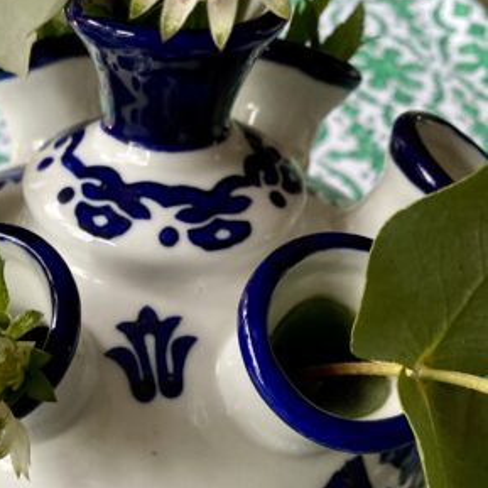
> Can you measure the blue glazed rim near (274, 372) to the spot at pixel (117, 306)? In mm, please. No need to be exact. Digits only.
58
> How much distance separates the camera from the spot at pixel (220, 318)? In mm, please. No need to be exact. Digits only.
299
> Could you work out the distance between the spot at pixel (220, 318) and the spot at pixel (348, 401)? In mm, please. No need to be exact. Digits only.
33
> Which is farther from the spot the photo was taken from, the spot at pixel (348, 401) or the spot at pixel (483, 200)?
spot at pixel (348, 401)
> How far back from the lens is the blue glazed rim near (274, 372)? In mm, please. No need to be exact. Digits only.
254
